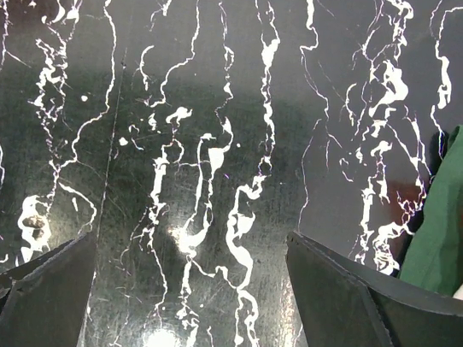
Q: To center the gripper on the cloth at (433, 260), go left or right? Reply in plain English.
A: Aligning the TCP with the cloth at (433, 260) requires a shift to the right.
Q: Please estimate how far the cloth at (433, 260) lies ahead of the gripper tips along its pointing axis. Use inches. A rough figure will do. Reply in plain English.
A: The approach-axis offset between the TCP and the cloth at (433, 260) is 3 inches.
